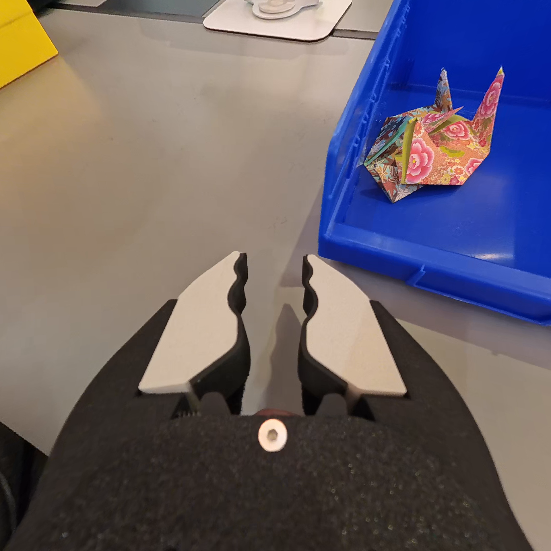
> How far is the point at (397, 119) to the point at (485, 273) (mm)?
Close to 191 millimetres.
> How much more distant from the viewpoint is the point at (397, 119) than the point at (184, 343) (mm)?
Roughly 164 millimetres farther from the camera.
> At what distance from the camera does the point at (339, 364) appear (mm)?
Roughly 68 millimetres.
